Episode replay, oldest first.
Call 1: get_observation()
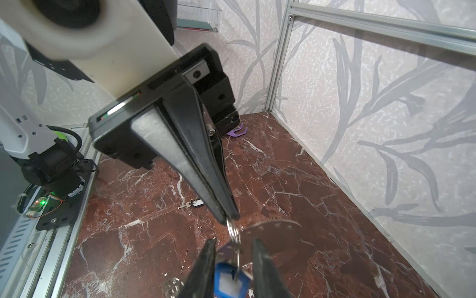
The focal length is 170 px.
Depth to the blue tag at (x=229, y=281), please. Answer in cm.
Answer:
I'd say 9.2 centimeters.
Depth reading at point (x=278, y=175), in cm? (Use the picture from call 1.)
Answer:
About 54.6 centimeters.
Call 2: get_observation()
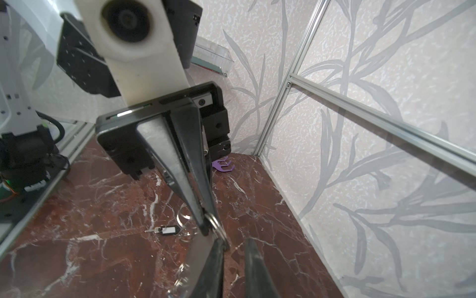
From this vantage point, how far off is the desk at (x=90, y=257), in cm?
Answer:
It's roughly 32.9 centimeters from the lens.
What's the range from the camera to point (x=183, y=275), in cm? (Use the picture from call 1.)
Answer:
Roughly 33.8 centimeters from the viewpoint.
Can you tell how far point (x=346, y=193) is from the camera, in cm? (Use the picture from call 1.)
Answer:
The depth is 53.4 centimeters.
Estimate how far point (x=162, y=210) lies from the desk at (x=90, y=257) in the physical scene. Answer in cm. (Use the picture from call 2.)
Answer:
Straight line: 16.5 centimeters.
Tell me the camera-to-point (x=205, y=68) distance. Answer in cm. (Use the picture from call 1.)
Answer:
About 12.5 centimeters.
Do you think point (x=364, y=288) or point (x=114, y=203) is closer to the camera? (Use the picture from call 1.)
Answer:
It looks like point (x=364, y=288) is nearer.
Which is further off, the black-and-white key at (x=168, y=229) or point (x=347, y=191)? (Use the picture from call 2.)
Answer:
The farther one is point (x=347, y=191).
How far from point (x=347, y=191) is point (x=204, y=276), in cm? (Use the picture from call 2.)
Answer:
It's about 55.9 centimeters.
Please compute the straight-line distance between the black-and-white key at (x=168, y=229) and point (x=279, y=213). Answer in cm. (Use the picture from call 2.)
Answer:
I'd say 37.5 centimeters.
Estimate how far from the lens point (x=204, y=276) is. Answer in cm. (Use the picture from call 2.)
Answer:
Point (x=204, y=276) sits about 6.6 centimeters away.
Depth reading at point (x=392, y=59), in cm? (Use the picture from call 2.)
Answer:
Point (x=392, y=59) sits about 43.3 centimeters away.
